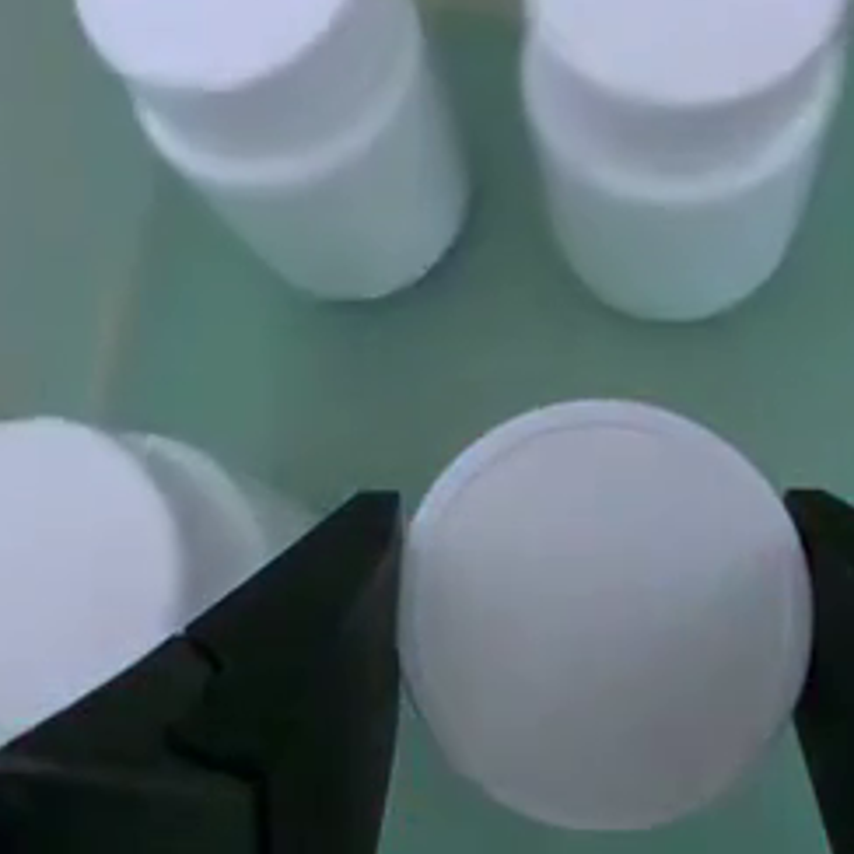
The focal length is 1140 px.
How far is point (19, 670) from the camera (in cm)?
11.3
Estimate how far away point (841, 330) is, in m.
0.180
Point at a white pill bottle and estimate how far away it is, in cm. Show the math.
Location: (596, 600)
Opposite edges: (609, 404), (609, 831)
Size in the image = 831 - 404 = 427 px
Actual size ≈ 3.5 cm
Depth = focal length × actual size / size in the image = 1140 × 3.5 / 427 = 9.3 cm
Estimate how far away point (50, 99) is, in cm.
21.5
